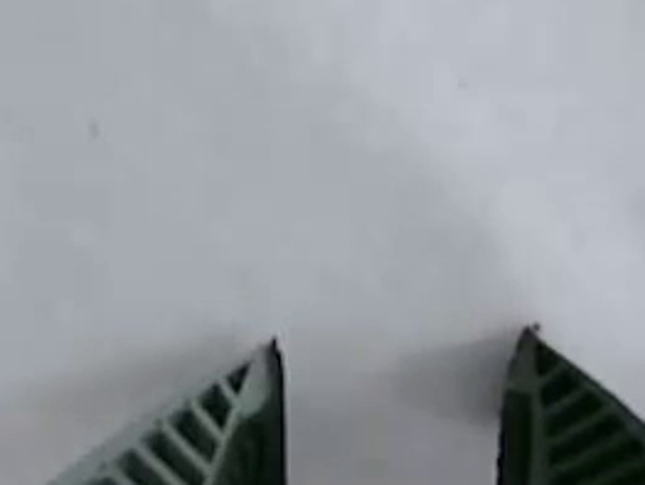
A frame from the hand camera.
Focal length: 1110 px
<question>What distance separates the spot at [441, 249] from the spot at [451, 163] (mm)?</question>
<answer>Roughly 10 mm in a straight line.</answer>
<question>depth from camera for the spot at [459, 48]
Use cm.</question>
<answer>Looks like 11.8 cm.</answer>
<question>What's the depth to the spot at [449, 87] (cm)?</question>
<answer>It's 11.9 cm away.</answer>
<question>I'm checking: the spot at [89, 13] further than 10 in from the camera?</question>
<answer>no</answer>
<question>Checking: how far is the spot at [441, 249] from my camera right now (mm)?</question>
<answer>About 123 mm from the camera.</answer>
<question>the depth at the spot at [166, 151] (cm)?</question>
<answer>The depth is 12.3 cm.</answer>
